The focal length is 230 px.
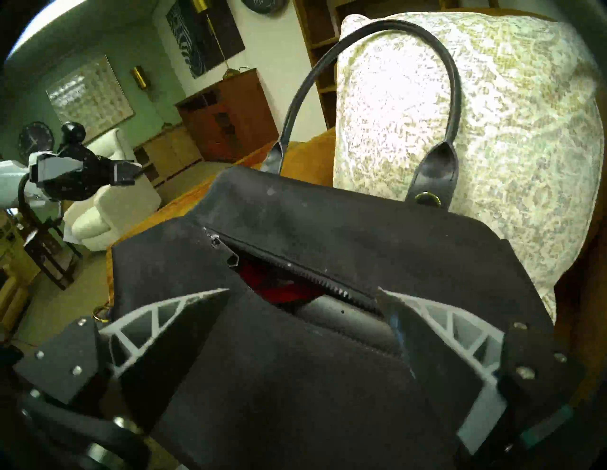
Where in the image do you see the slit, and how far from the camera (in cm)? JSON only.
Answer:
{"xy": [302, 292], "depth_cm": 25.0}

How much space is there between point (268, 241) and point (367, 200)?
0.08m

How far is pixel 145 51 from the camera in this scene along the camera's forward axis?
10.028ft

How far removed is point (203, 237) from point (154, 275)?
62 millimetres

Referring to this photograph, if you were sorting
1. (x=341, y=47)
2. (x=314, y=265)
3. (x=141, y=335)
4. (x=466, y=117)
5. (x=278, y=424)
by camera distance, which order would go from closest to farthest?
(x=141, y=335) < (x=278, y=424) < (x=314, y=265) < (x=466, y=117) < (x=341, y=47)

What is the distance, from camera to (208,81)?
2942 mm

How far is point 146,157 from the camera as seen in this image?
3.37m

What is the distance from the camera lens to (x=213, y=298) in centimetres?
10.0

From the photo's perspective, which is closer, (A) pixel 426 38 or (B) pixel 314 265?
(B) pixel 314 265

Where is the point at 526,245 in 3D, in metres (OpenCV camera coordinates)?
(0.212, 0.015, 0.182)

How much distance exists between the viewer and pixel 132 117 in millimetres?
3335

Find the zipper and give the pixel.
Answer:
(329, 283)

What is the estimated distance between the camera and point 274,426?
3.97 inches

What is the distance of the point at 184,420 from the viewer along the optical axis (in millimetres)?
102

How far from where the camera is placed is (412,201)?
0.608 ft

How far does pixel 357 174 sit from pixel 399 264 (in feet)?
0.69

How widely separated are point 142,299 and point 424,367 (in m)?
0.19

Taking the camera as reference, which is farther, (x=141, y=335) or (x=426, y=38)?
(x=426, y=38)

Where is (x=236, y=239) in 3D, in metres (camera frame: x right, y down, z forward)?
(-0.059, 0.008, 0.212)
